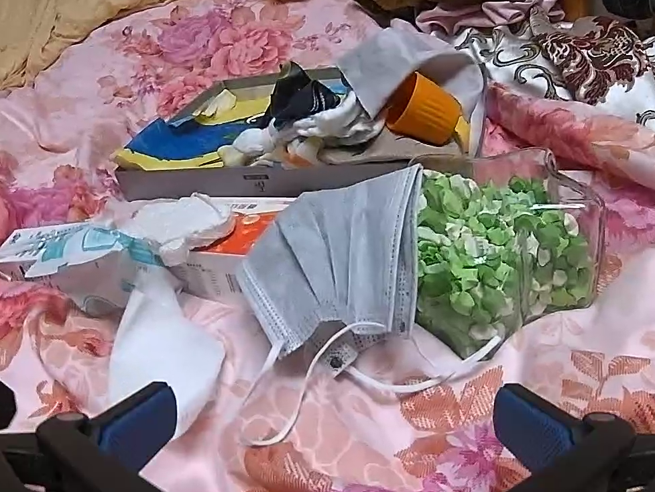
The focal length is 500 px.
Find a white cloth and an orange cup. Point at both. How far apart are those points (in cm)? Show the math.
White cloth: at (165, 345), depth ≈ 25.4 cm
Orange cup: at (422, 110), depth ≈ 32.8 cm
Offset in the image plane ≈ 21.2 cm
Depth offset = 32.8 − 25.4 = 7.4 cm
Straight-line distance = √(offset in the image plane² + depth offset²) = √(21.2² + 7.4²) = 22.5 cm
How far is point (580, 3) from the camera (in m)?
0.554
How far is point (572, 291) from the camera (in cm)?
25.7
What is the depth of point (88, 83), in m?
0.683
